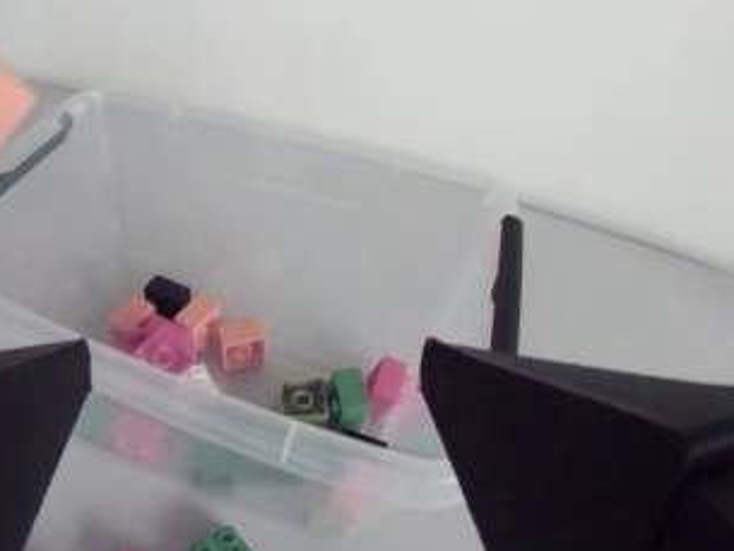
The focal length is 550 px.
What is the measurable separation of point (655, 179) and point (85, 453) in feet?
1.958

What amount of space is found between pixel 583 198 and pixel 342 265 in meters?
0.357

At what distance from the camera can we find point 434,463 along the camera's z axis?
17.8 cm

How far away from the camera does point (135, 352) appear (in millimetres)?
351

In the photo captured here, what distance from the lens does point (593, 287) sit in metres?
0.518

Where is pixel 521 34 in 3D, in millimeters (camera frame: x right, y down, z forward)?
(158, -225, 482)

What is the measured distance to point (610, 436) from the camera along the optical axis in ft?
0.188

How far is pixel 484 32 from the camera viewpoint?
49.0cm

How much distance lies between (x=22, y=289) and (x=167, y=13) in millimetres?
407

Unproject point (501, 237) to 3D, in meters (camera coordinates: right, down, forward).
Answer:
(0.066, -0.017, 0.260)

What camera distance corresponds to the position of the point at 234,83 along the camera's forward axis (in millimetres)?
597

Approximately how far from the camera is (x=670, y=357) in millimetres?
467

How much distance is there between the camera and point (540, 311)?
19.09 inches

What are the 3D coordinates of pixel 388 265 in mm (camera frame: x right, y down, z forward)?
(14, -6, 347)

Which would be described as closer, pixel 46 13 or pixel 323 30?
pixel 323 30

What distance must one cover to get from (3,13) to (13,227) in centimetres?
55.6

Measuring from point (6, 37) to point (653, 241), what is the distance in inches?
36.33

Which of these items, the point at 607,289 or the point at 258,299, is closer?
the point at 258,299

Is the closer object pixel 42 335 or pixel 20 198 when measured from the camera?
pixel 42 335

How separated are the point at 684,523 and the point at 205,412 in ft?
0.542

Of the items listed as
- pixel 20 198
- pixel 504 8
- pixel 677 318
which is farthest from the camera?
pixel 677 318

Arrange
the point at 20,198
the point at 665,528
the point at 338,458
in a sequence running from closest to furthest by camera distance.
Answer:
the point at 665,528 < the point at 338,458 < the point at 20,198

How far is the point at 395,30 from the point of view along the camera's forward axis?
511 mm
